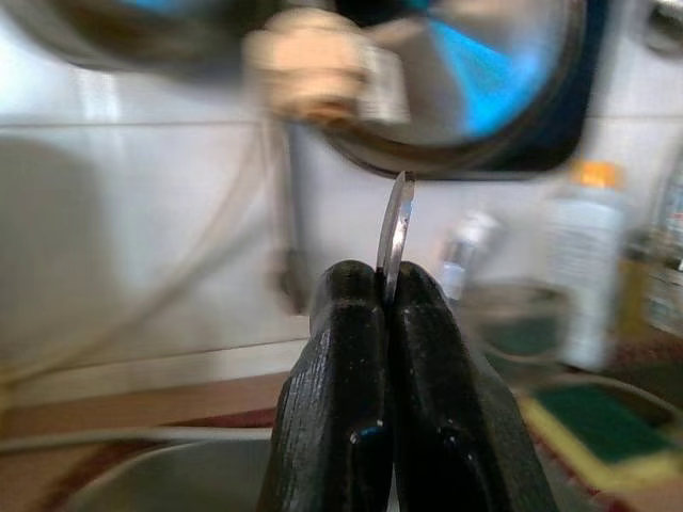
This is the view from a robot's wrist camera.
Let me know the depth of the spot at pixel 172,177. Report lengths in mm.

Somewhere near 409mm.

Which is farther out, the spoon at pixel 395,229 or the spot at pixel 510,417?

That would be the spoon at pixel 395,229.

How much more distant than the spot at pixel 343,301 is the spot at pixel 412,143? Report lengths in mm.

Looks like 310mm.

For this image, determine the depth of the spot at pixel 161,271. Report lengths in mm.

425mm.

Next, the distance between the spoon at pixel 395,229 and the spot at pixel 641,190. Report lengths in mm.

It comes to 611mm.

